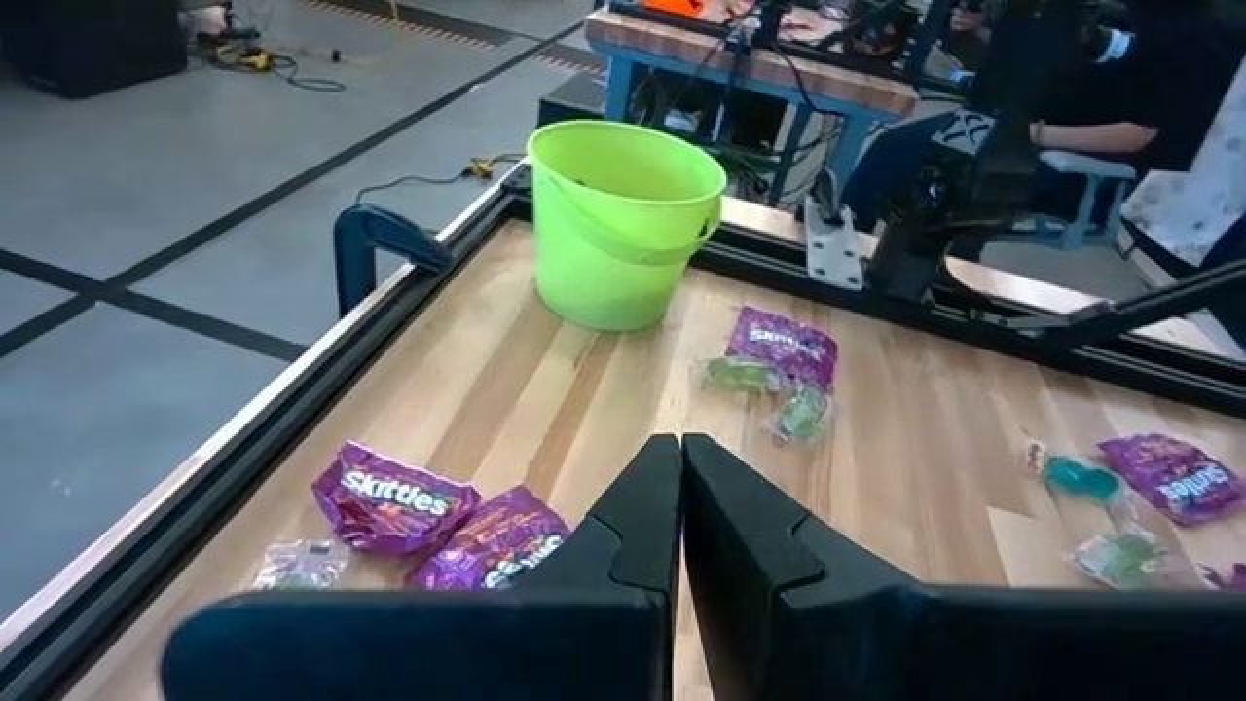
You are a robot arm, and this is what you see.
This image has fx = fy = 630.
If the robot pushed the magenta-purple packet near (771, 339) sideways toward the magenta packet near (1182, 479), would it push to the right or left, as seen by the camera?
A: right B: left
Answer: A
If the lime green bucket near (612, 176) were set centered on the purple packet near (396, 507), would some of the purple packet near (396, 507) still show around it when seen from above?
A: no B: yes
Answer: A
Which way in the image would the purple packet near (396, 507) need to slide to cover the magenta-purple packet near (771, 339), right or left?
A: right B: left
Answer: A
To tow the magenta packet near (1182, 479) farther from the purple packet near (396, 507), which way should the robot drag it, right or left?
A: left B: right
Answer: B
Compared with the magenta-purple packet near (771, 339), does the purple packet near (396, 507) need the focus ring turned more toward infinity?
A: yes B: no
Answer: B
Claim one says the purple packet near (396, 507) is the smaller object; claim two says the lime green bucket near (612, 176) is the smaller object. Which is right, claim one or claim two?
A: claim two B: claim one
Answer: B
